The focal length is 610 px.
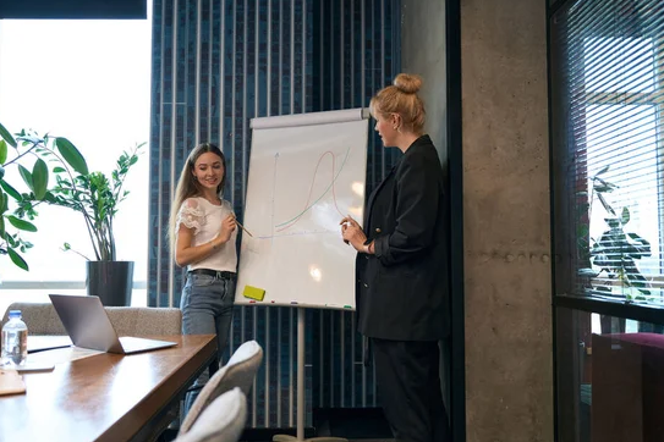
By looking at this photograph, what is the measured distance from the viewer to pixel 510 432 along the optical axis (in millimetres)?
2427

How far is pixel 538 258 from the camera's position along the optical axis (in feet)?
8.08

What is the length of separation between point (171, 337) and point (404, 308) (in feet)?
2.86

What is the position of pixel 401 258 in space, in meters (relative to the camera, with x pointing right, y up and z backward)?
(0.26, -0.14, -2.29)

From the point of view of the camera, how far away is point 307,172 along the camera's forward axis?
3.16 m

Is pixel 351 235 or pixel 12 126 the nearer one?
pixel 351 235

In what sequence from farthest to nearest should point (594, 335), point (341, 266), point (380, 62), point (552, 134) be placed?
point (380, 62)
point (341, 266)
point (552, 134)
point (594, 335)

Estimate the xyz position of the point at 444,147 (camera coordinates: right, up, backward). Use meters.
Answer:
(0.48, 0.32, -2.61)

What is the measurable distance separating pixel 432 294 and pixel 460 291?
20 centimetres

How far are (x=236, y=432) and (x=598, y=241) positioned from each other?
175 cm

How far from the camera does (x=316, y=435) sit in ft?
11.3

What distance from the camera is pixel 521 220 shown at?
248 centimetres

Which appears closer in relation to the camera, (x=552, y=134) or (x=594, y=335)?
(x=594, y=335)

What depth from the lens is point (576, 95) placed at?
88.2 inches

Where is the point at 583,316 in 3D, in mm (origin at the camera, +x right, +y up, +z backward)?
(890, -339, -2161)

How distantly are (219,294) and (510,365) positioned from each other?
4.46ft

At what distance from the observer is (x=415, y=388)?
2.28 m

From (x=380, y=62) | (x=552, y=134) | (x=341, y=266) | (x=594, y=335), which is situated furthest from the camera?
(x=380, y=62)

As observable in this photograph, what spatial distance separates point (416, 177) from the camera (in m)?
2.28

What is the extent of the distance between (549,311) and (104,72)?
10.4 ft

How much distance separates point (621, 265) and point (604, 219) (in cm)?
18

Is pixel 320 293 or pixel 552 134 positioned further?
pixel 320 293

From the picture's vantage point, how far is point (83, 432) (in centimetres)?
82
